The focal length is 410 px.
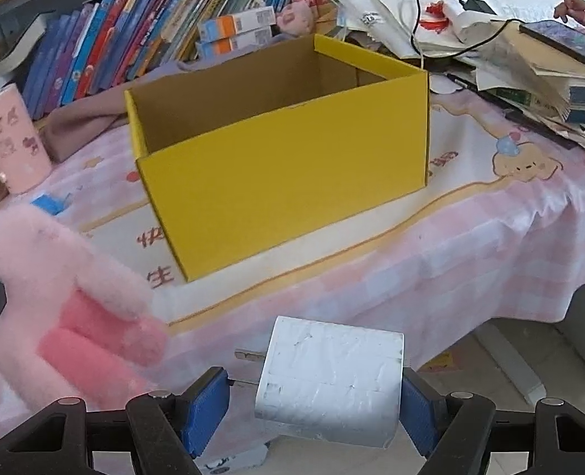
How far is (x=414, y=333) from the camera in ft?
1.173

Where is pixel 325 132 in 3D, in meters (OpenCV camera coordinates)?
(0.024, -0.079, 0.307)

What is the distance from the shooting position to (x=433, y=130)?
473 millimetres

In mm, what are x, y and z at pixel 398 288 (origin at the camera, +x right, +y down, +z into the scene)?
(83, 39, 318)

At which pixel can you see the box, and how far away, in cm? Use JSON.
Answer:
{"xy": [283, 185], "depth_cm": 31.9}

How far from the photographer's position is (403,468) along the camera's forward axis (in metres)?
0.821

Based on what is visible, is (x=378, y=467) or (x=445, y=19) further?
(x=378, y=467)

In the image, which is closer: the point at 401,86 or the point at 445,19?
the point at 401,86

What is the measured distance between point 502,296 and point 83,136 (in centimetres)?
66.9

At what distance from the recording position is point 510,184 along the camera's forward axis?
37.2 cm

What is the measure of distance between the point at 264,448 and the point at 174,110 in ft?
2.540

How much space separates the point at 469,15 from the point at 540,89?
187 millimetres

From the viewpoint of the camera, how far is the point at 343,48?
1.375ft

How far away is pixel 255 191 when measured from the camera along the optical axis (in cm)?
31.3

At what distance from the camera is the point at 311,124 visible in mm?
298

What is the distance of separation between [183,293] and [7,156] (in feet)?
1.398

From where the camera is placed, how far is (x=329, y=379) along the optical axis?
4.82 inches

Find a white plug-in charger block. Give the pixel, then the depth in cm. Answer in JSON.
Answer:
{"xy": [330, 387], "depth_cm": 12.1}
